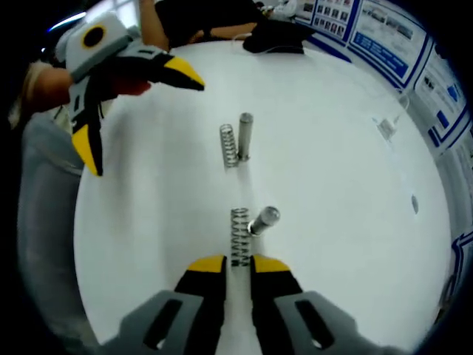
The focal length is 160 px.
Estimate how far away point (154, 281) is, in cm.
11.0
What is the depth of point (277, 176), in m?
0.161
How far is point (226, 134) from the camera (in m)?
0.178
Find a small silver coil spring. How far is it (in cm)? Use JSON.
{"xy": [240, 214], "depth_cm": 14.3}
